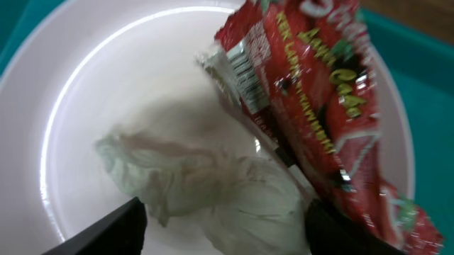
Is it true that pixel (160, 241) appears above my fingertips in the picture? No.
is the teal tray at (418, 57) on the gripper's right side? yes
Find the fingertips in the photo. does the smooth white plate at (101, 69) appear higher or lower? In the photo, the smooth white plate at (101, 69) appears higher than the fingertips.
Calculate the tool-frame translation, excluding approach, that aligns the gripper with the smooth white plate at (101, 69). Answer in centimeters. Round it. It's 6 centimeters left and 5 centimeters up in the gripper's frame.
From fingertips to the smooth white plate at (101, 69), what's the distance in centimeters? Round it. 9 centimeters away.
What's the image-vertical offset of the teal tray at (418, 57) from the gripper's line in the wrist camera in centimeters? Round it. Go 6 centimeters up.
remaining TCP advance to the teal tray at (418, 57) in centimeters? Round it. Looks like 4 centimeters.
